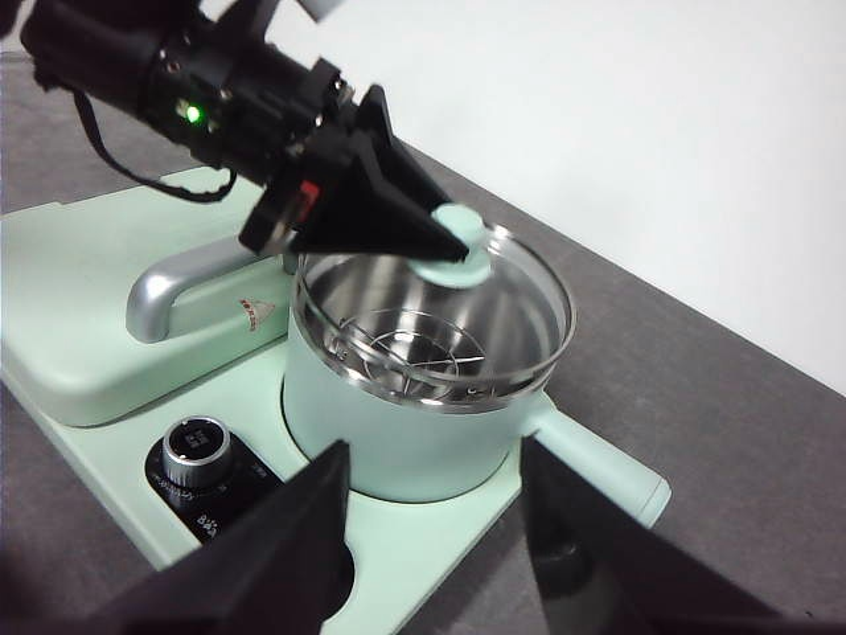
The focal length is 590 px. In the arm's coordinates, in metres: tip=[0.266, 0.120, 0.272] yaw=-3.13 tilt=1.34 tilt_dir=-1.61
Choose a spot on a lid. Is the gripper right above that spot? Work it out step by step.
Lid: at (424, 340)
Going straight down, the gripper lands: below the picture
Gap right in the picture ≈ 0.024 m
Gap up in the picture ≈ 0.230 m
Picture right, in the arm's axes = (cos(yaw), sin(yaw)) = (cos(-3.13), sin(-3.13)) = (-1.000, -0.012)
Picture up, in the arm's axes = (-sin(yaw), cos(yaw)) = (0.012, -1.000)
Move = gap right * picture right + gap up * picture up = 0.024 * (-1.000, -0.012) + 0.230 * (0.012, -1.000) = (-0.021, -0.230) m
New position = tip + move = (0.266, 0.120) + (-0.021, -0.230) = (0.245, -0.110) m
Length of the move = sqrt((-0.021)^2 + (-0.230)^2) = 0.231 m
Lined up (within 0.02 m)? 0.231 >= 0.02, so no
